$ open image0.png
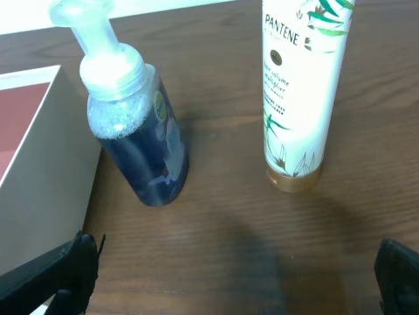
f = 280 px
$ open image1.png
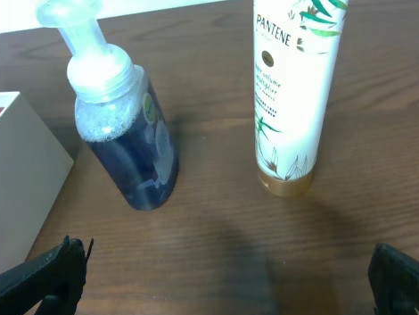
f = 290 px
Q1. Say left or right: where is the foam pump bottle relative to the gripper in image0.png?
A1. Left

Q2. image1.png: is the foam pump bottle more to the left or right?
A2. Left

